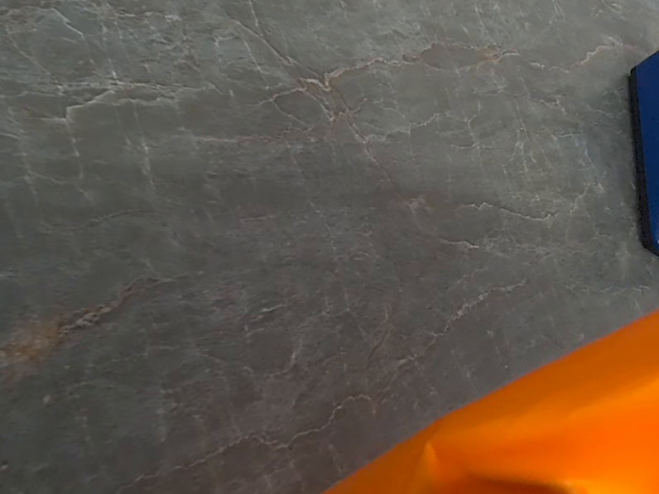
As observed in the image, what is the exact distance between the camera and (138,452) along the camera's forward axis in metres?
0.188

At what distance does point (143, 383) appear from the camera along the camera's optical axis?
19.4cm

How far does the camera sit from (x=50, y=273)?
7.67 inches

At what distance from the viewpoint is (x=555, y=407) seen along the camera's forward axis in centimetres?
7.7

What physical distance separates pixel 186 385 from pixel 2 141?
9.4cm

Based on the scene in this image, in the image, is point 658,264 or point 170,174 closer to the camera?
point 170,174

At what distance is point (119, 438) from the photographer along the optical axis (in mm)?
187

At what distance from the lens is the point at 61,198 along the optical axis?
0.667ft

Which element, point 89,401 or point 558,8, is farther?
point 558,8

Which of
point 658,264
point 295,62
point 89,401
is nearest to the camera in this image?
point 89,401

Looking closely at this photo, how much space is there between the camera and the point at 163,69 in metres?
0.234

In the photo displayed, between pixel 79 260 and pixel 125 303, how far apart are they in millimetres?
19

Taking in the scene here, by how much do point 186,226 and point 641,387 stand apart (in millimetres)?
173

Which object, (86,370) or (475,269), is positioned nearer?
(86,370)

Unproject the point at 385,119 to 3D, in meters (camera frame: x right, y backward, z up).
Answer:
(0.030, -0.275, 0.059)

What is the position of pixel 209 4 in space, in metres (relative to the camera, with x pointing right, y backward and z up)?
(-0.048, -0.253, 0.097)

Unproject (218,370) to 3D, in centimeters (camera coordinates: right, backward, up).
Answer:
(-3.6, -20.5, -4.0)

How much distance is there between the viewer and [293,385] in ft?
0.702

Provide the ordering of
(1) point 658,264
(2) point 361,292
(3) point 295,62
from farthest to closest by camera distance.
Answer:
(1) point 658,264, (3) point 295,62, (2) point 361,292

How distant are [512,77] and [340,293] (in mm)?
186

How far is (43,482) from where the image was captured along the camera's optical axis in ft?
0.577

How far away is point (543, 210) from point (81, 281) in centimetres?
23.0

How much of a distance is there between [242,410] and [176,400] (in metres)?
0.022
